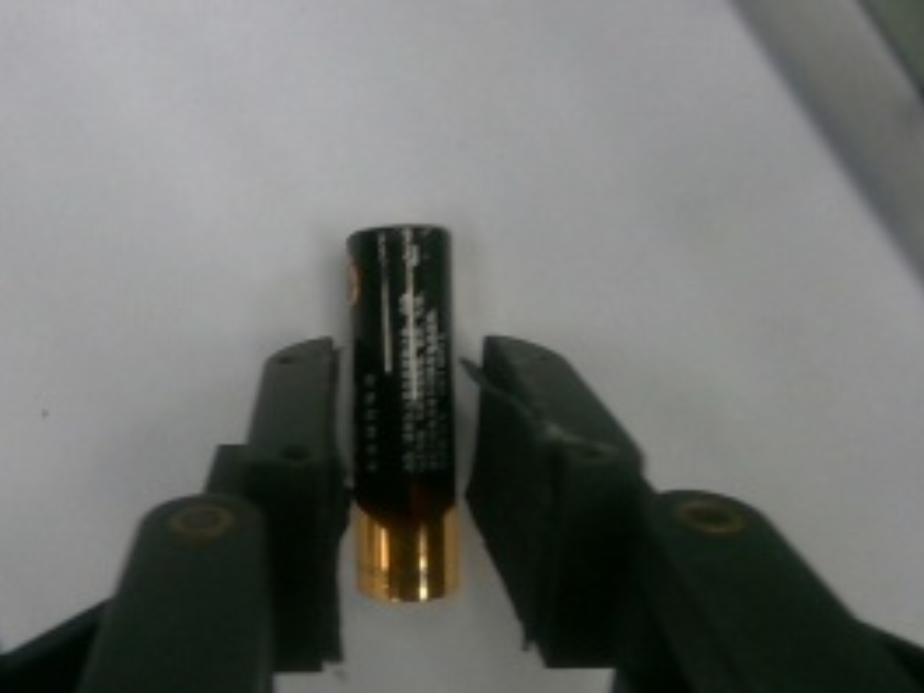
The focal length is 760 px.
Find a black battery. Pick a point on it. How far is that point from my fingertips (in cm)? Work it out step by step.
Where the fingertips would meet: at (412, 464), depth ≈ 11.2 cm
Black battery: at (407, 393), depth ≈ 8.7 cm
Ahead = object depth - fingertip depth = 8.7 - 11.2 = -2.5 cm
Right of the fingertips ≈ -0.2 cm
Down from the fingertips ≈ -0.9 cm
Distance = sqrt(ahead^2 + right^2 + down^2) = sqrt((-2.5)^2 + (-0.2)^2 + (-0.9)^2) = 2.7 cm
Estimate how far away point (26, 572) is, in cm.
11.2
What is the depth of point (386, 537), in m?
0.096
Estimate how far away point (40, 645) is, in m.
0.067
